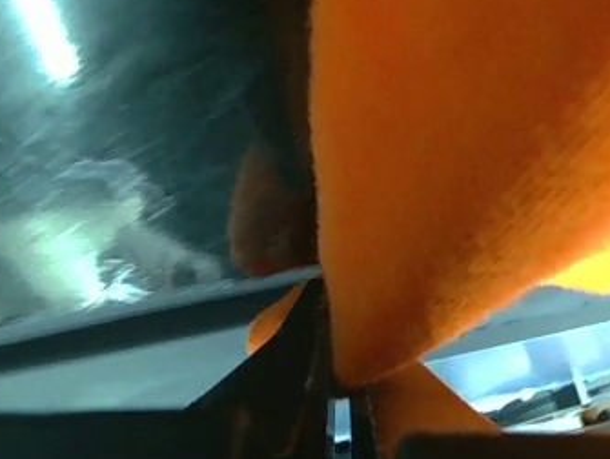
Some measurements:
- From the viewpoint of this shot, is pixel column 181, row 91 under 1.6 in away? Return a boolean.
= false
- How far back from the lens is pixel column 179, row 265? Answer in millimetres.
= 154
